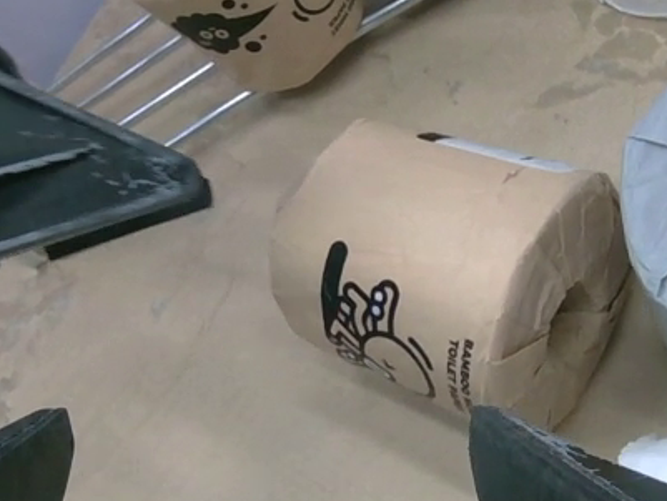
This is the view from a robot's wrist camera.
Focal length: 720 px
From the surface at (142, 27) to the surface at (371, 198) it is 0.46 m.
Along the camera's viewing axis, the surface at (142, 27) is 0.65 m out.
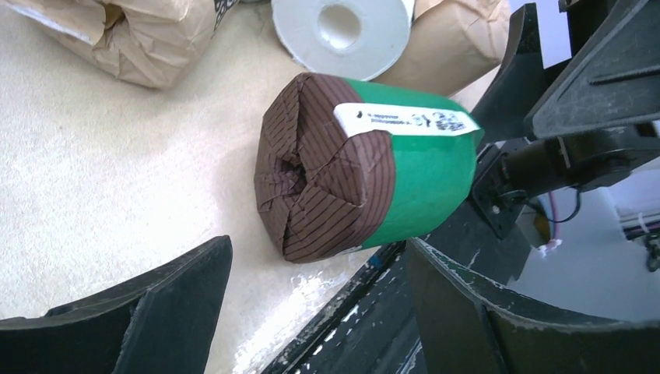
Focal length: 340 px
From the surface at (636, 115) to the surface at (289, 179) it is 0.18 m.
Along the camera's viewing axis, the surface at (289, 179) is 0.20 m out.
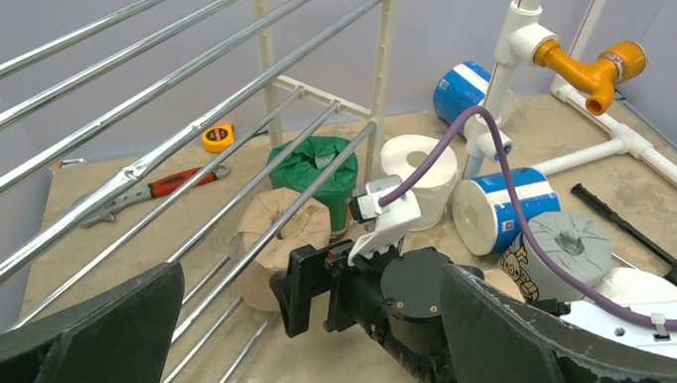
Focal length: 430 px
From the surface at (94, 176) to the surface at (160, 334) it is 0.71 m.
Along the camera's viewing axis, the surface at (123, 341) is 0.10 m out.
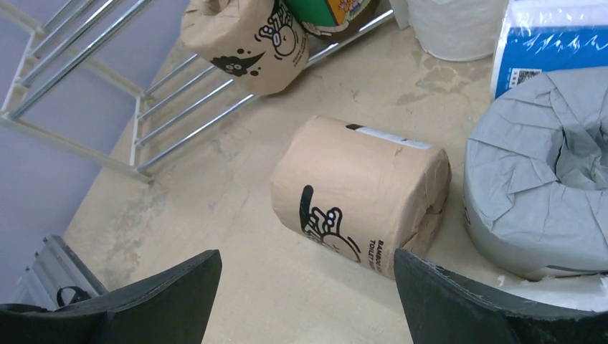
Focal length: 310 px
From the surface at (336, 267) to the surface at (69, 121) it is 0.57 m.
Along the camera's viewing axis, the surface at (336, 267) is 0.30 m out.
